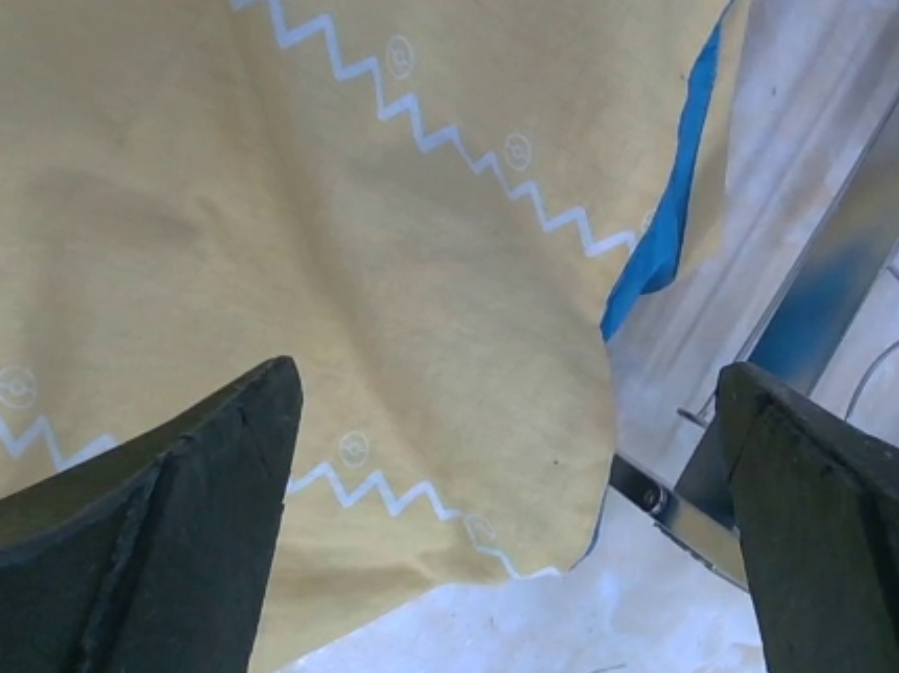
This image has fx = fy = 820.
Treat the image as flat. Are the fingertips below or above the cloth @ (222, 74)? below
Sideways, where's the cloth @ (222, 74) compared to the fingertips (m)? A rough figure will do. 0.08 m to the left
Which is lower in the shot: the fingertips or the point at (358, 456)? the point at (358, 456)
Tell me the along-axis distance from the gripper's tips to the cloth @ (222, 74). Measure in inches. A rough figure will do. 4 in
